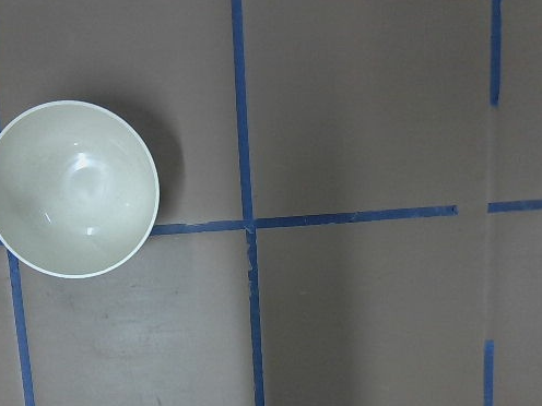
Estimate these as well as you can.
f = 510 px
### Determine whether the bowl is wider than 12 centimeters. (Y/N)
Y.

